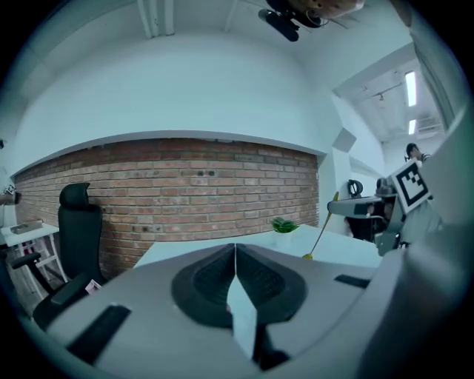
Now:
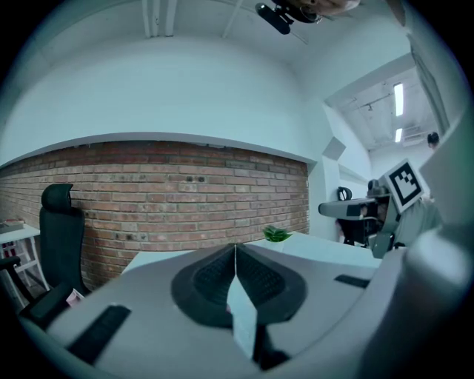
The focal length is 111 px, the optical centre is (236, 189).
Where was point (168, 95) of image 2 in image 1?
[176, 94]
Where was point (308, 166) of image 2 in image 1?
[318, 158]
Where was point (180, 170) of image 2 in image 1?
[191, 165]
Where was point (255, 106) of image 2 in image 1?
[262, 100]
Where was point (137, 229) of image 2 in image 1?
[152, 221]
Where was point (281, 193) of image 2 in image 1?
[290, 186]
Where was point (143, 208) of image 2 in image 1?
[157, 201]
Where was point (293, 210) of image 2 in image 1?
[302, 203]
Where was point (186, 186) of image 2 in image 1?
[197, 180]
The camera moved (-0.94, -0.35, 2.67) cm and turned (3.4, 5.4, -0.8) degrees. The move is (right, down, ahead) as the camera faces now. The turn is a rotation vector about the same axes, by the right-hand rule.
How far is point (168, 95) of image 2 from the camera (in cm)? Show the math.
In image 1: (176, 94)
Lens distortion: too large to triangulate
Depth ~ 48.8 cm
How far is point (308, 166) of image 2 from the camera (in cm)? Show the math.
In image 1: (318, 158)
Lens distortion: too large to triangulate
Depth ~ 104.8 cm
